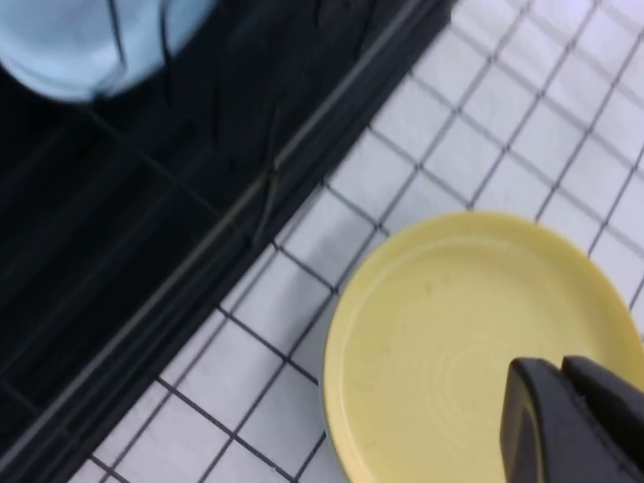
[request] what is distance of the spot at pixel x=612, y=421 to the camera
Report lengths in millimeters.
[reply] 94 mm.
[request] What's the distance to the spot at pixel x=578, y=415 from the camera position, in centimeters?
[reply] 9.1 cm.
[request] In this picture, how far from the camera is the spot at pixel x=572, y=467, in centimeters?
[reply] 7.8 cm.
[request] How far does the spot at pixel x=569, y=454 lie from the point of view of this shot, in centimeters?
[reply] 8.1 cm.
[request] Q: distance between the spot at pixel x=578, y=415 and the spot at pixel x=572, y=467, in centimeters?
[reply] 1.4 cm.
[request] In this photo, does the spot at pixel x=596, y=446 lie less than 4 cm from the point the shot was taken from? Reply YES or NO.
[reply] NO.
